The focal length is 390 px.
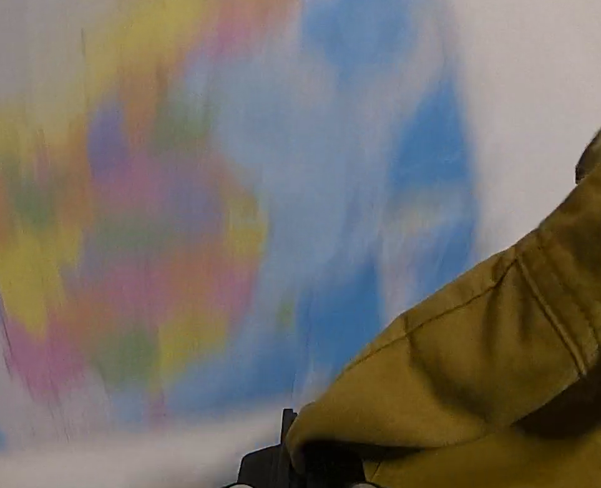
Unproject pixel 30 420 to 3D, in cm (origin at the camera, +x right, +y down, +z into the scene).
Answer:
(-34.2, 20.1, 35.8)

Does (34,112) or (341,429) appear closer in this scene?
(341,429)

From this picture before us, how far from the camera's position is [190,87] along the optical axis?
32.9 cm

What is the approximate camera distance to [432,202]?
0.387 m

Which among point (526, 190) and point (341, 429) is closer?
point (341, 429)

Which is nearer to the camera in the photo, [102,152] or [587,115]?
[102,152]

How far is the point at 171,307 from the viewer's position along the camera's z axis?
365mm

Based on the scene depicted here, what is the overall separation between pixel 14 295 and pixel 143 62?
27.5cm

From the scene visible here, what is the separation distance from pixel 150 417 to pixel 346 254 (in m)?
0.281

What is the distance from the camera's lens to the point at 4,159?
30.7 centimetres

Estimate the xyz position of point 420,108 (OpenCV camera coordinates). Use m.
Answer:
(0.120, -0.142, 0.365)

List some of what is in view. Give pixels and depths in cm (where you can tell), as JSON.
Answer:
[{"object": "colourful wall map", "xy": [146, 193], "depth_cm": 34.0}, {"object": "large mustard-yellow shirt", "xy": [545, 393]}]

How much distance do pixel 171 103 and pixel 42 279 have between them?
219 mm

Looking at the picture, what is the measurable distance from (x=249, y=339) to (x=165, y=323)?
0.291ft

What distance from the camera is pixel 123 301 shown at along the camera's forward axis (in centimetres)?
35.6

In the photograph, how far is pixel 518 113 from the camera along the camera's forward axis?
1.270ft

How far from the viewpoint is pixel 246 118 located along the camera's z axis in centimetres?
34.2

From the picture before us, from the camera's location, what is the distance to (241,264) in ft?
1.205
